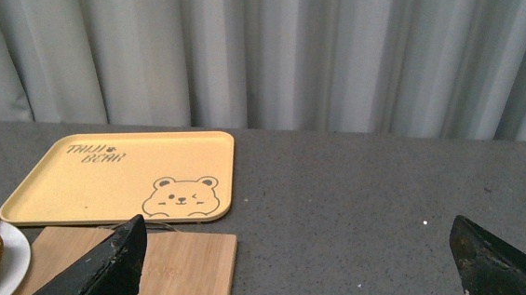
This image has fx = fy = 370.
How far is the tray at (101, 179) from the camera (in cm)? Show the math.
Actual span ≈ 31.7 cm
Edges: (23, 180), (232, 175)
Span in the image = √((232 − 23)² + (180 − 175)²) = 209 px
Depth = focal length × actual span ÷ span in the image = 370 × 31.7 ÷ 209 = 56.1 cm
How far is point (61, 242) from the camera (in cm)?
44.5
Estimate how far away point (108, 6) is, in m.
0.62
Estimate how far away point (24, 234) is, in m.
0.47
